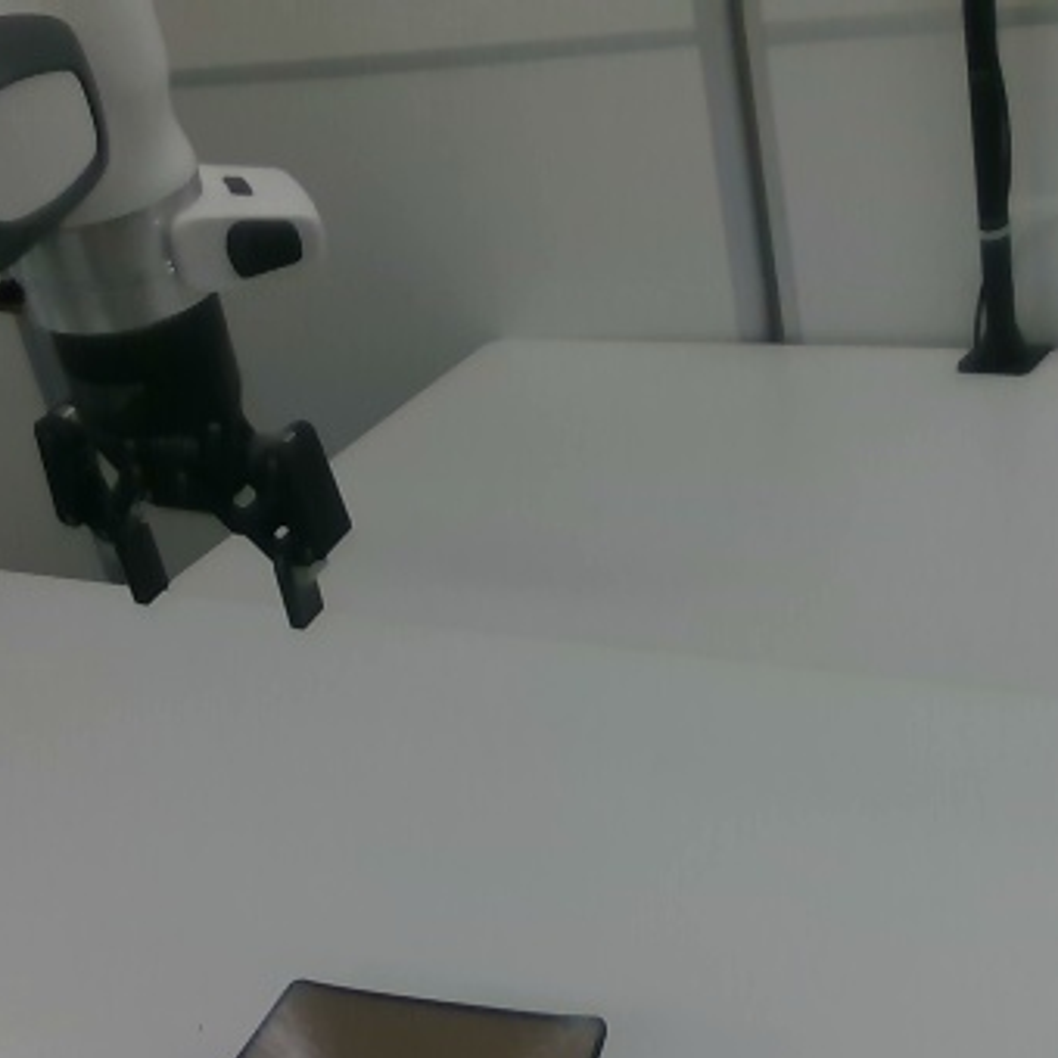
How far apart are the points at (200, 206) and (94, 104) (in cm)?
7.6
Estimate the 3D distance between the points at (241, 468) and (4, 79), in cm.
21.9
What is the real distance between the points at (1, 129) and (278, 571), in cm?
25.9
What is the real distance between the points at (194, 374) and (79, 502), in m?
0.123
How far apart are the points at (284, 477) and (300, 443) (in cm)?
1.8
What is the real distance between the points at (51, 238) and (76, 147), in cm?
6.6
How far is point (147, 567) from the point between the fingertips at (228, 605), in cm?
4.6
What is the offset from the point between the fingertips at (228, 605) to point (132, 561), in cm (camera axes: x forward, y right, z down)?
-0.6, -4.6, -2.1
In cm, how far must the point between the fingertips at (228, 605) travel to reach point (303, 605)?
5.3
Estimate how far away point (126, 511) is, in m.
0.897
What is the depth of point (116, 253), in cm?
77.6
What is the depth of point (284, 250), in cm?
81.5
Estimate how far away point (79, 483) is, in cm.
91.1
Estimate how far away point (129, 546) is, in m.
0.927
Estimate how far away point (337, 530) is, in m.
0.881
